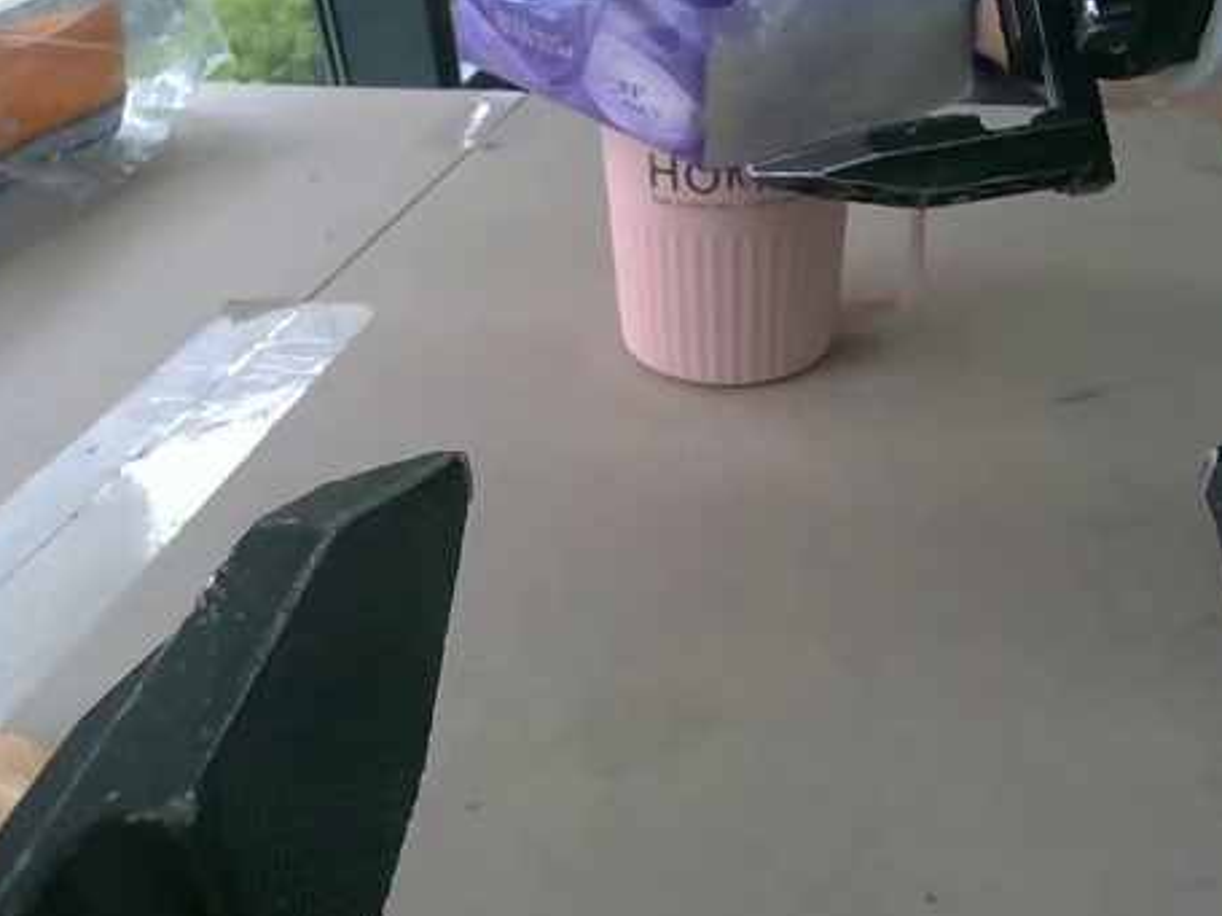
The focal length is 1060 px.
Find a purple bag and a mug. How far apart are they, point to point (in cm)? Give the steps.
Purple bag: at (691, 1), depth ≈ 23.6 cm
Mug: at (721, 261), depth ≈ 33.6 cm
Offset across the image ≈ 4.4 cm
Depth offset = 33.6 - 23.6 = 10.0 cm
Total distance = √(offset across the image² + depth offset²) = √(4.4² + 10.0²) = 10.9 cm
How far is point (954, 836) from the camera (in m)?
0.219
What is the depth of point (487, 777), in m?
0.233
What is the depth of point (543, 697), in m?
0.253
